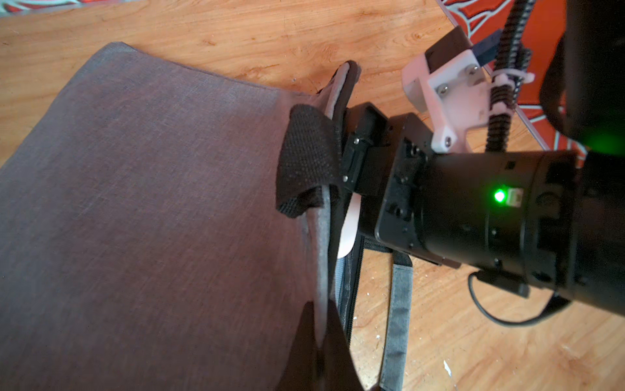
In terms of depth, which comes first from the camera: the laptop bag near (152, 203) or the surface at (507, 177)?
surface at (507, 177)
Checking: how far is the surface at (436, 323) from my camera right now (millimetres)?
226
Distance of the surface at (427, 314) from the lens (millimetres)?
227
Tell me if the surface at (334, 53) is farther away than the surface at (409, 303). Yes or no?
Yes
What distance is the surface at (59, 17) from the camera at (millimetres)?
264
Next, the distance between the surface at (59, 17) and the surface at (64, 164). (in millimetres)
241
